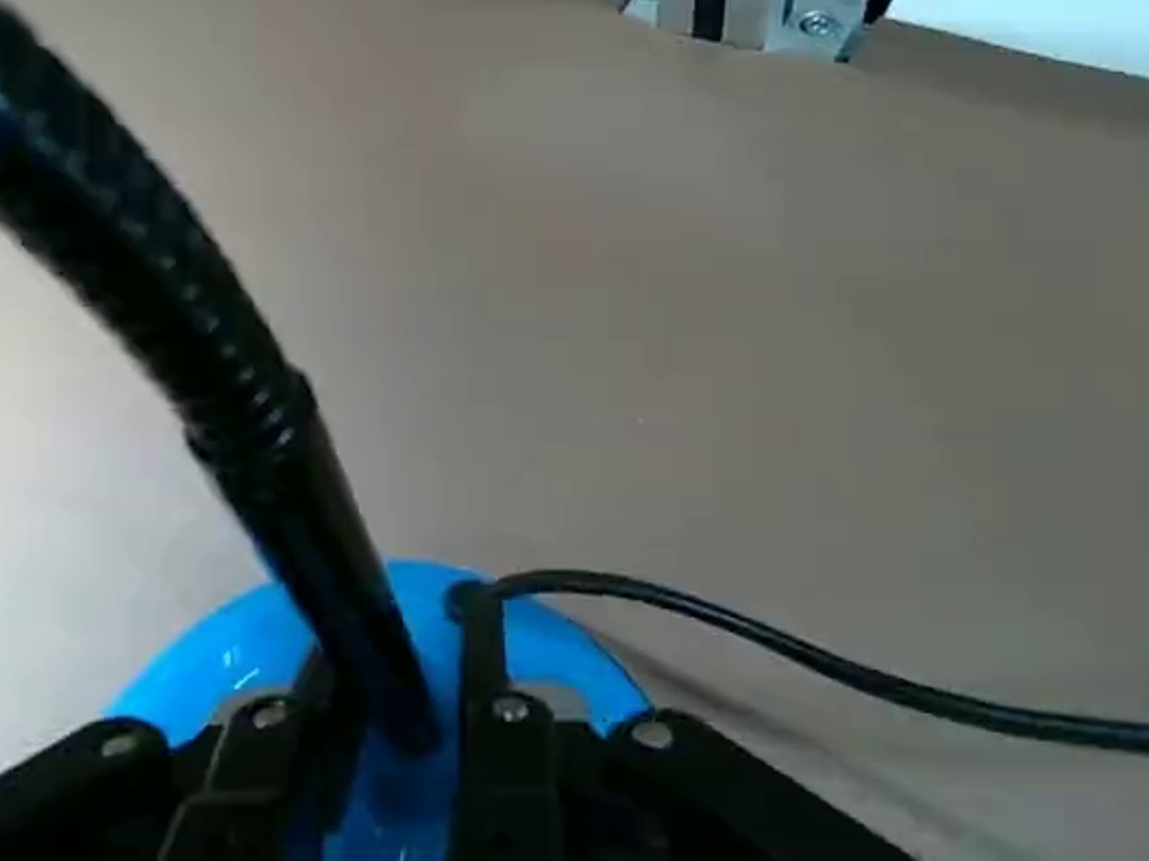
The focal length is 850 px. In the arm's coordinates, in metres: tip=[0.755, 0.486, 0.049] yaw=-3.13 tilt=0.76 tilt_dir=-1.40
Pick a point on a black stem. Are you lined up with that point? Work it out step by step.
Black stem: pixel (159, 342)
Spot straight below the gripper: (420, 637)
Error right in the picture: about 0.005 m (as if seen from straight overhead; perspective puts the point's pixel left of the landing spot)
Error up in the picture: about -0.011 m (as if seen from straight overhead; perspective puts the point's pixel above the landing spot)
Picture right, in the arm's axes = (cos(yaw), sin(yaw)) = (cos(-3.13), sin(-3.13)) = (-1.000, -0.012)
Picture up, in the arm's axes = (-sin(yaw), cos(yaw)) = (0.012, -1.000)
Move = error right * picture right + error up * picture up = 0.005 * (-1.000, -0.012) + (-0.011) * (0.012, -1.000) = (-0.005, 0.011) m
New position = tip + move = (0.755, 0.486) + (-0.005, 0.011) = (0.750, 0.497) m
Distance to move = sqrt((-0.005)^2 + 0.011^2) = 0.012 m
Lined up (within 0.02 m)? 0.012 < 0.02, so yes
